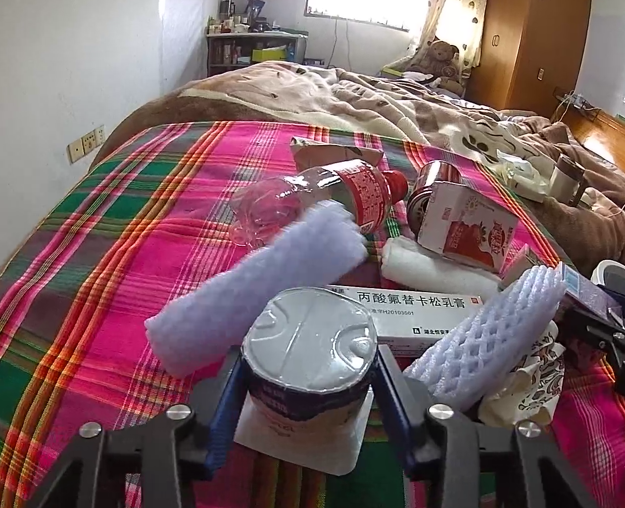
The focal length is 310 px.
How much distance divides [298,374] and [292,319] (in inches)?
0.85

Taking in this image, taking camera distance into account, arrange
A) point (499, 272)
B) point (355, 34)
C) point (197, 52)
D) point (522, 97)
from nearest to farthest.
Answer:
point (499, 272) → point (522, 97) → point (197, 52) → point (355, 34)

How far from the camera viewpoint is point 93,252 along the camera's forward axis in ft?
0.65

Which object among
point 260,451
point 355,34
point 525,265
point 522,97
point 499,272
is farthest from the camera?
point 355,34

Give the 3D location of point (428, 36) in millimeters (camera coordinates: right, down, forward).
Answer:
(926, -1768, 1932)

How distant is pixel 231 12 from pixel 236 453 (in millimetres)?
2795

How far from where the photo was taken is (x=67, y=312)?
154 millimetres

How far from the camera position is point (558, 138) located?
109.9 centimetres

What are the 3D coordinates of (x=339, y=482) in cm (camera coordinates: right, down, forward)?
(1.2, 9.8, 10.7)

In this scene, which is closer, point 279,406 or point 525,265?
point 279,406

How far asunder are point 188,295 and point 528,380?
0.17m

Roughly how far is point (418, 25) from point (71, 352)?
2861 mm

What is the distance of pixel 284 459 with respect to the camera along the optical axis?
114mm

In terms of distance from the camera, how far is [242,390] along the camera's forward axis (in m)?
0.10

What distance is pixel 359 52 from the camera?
220.8 centimetres

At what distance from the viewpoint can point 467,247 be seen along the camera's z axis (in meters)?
0.20

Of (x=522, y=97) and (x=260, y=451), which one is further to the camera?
(x=522, y=97)

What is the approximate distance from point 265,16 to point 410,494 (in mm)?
2921

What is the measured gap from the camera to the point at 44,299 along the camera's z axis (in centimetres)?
15.6

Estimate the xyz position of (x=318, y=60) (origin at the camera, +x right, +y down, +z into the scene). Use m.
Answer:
(0.047, -1.643, 2.273)

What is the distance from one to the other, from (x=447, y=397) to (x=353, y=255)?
0.265 ft

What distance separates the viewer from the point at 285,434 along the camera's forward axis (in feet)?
0.37
